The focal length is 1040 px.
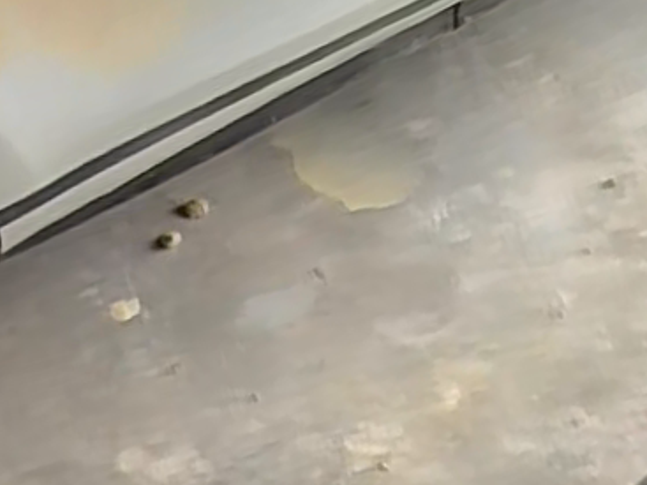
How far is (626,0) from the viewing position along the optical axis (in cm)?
216.4

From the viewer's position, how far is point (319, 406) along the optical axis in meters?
1.581

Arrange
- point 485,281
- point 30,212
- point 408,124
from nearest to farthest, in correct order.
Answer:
point 30,212
point 485,281
point 408,124

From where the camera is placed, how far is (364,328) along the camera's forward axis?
65.72 inches

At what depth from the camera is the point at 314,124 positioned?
6.276 feet

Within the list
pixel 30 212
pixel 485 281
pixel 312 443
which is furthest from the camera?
pixel 485 281

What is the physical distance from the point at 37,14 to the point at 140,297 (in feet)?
2.406

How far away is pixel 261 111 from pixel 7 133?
1.591 ft

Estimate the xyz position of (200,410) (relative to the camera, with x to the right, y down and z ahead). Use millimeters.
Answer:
(-187, 253, 1565)

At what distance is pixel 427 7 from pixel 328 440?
642 millimetres

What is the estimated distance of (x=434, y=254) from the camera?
177.3cm

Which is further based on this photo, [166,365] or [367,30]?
[166,365]

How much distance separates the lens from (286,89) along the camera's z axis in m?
1.433

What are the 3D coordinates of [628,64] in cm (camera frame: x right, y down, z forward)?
(58.9, -34.5, 208.3)

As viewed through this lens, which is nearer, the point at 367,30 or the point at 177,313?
the point at 367,30

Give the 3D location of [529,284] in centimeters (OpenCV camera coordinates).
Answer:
(33.9, 7.0, 175.5)

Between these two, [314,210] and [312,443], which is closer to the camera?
[312,443]

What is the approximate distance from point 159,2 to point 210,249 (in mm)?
679

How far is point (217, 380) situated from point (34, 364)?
0.939ft

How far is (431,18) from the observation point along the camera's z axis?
5.178 feet

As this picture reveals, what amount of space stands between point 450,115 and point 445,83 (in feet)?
0.252

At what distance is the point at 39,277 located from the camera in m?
1.640

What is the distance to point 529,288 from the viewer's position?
69.02 inches
